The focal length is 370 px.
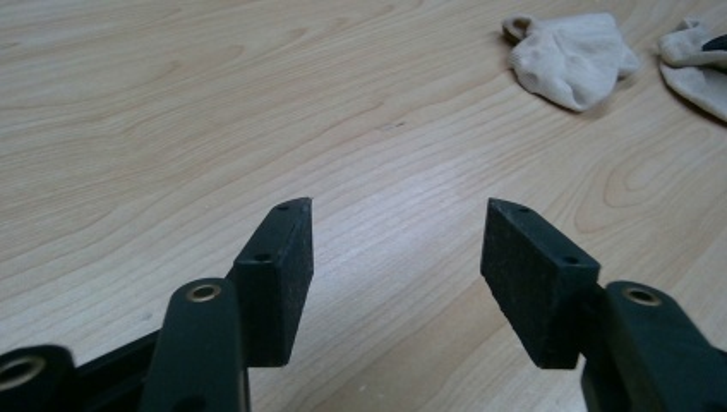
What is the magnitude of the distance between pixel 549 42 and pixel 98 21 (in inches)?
12.35

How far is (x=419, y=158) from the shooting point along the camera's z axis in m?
0.209

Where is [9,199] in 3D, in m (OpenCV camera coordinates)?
(-0.157, -0.003, 0.164)

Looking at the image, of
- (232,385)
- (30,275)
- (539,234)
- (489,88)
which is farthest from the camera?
(489,88)

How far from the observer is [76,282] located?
0.481ft

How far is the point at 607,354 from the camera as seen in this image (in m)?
0.065

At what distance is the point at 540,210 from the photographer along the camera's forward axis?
198 mm

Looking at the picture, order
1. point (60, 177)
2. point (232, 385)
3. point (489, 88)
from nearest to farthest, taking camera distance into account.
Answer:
point (232, 385) < point (60, 177) < point (489, 88)

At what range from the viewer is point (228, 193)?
18.1 centimetres

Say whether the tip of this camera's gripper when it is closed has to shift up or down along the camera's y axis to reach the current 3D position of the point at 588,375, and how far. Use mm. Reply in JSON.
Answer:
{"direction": "down", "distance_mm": 29}

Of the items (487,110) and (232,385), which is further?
(487,110)

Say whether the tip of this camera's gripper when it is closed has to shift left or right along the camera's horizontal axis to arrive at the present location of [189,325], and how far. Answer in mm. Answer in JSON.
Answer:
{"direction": "left", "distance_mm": 38}

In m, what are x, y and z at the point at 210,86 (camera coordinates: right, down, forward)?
(-0.093, -0.072, 0.224)

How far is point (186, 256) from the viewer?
15.9 centimetres

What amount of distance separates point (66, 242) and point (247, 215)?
74mm

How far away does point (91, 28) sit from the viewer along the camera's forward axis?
0.799ft

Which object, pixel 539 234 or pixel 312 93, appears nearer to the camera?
pixel 539 234

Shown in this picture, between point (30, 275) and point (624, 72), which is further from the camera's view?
point (624, 72)

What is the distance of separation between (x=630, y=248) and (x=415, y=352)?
12.8cm

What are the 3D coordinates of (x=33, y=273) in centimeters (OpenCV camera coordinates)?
(-13.1, 2.7, 14.6)

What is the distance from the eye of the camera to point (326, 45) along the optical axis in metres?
0.264

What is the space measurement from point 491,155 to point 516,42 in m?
0.133

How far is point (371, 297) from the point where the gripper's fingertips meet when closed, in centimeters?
6.0

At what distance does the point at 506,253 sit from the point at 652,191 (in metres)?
0.183

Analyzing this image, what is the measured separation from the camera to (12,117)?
19.2 centimetres

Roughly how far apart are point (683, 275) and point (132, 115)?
0.296 metres

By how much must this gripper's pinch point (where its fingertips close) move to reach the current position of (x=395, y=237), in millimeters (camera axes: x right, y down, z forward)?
(5, 13, 65)
